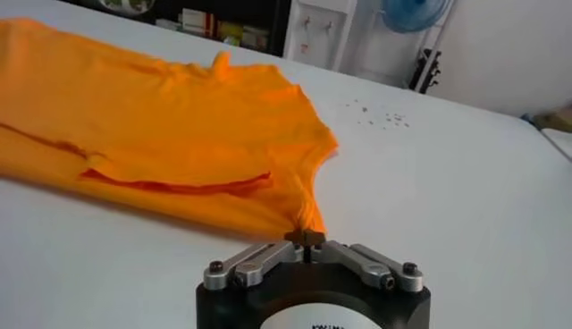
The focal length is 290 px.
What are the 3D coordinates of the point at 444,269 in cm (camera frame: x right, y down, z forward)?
(13.4, 8.9, 25.0)

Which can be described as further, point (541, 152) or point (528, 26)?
point (528, 26)

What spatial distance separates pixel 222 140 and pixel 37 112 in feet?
0.658

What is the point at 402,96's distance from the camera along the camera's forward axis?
568mm

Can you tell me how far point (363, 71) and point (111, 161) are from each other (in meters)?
1.802

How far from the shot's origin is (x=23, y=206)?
8.81 inches

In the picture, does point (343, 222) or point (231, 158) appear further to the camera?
point (231, 158)

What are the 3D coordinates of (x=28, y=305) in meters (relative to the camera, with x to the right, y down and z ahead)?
(-0.155, 0.083, 0.173)

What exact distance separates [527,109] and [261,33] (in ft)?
5.701

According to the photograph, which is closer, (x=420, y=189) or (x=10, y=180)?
(x=10, y=180)

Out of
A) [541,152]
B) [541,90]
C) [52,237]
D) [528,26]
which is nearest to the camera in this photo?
[52,237]

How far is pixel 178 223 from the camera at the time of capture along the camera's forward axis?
0.239m

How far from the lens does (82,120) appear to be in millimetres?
320

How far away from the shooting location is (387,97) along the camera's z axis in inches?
21.43

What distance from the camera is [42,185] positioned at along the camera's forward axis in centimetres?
24.4

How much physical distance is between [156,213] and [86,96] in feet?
0.722

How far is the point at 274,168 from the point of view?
302 millimetres

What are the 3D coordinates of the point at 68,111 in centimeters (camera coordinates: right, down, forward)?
(-25.0, -6.1, 32.7)

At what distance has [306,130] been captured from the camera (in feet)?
1.238

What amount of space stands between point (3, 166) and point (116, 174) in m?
0.092

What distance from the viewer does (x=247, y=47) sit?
1694 mm

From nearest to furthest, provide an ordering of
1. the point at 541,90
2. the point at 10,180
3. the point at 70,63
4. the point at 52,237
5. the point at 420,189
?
the point at 52,237, the point at 10,180, the point at 420,189, the point at 70,63, the point at 541,90

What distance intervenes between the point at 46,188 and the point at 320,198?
0.786 ft
